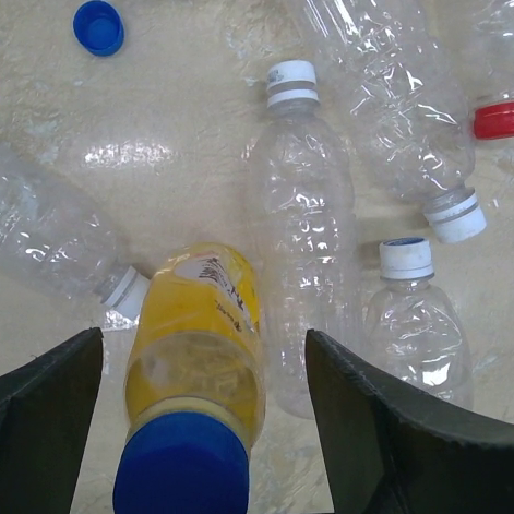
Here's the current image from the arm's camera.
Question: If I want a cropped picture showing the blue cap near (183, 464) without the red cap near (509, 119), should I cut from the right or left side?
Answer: right

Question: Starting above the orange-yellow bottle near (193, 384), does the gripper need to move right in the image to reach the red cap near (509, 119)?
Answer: yes

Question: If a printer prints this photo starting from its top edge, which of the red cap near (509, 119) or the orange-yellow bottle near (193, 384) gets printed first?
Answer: the red cap

